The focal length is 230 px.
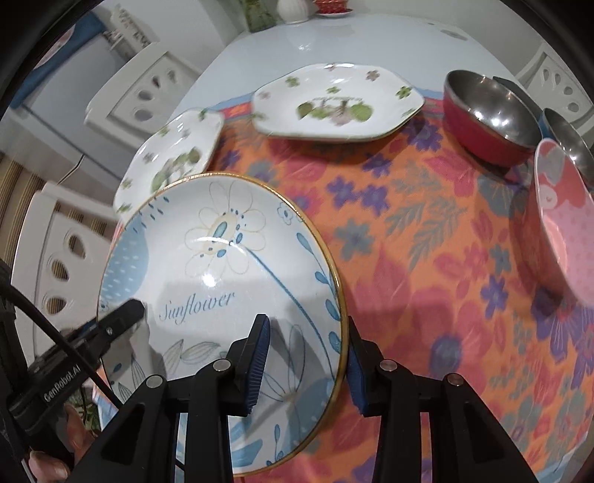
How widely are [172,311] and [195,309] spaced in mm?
22

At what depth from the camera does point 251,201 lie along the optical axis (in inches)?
5.20

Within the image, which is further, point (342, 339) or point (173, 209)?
point (173, 209)

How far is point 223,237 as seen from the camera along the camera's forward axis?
0.483 feet

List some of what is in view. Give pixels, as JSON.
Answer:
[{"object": "pink patterned bowl", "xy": [564, 223]}, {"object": "red steel bowl", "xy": [486, 115]}]

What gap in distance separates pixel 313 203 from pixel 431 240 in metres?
0.107

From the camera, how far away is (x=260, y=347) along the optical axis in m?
0.096

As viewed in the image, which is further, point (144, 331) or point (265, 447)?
point (144, 331)

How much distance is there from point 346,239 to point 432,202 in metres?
0.086

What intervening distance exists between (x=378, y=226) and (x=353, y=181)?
0.164 ft

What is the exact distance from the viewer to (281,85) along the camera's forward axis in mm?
234

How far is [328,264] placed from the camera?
10.4 cm

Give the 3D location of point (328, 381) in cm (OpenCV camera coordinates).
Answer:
(1.4, 5.4, 9.5)

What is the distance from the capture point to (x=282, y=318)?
4.90 inches

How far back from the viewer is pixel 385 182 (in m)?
0.188

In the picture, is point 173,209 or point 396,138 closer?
point 173,209

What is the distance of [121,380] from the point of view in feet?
0.418

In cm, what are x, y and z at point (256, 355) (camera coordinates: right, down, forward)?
(-1.8, 3.8, 9.0)
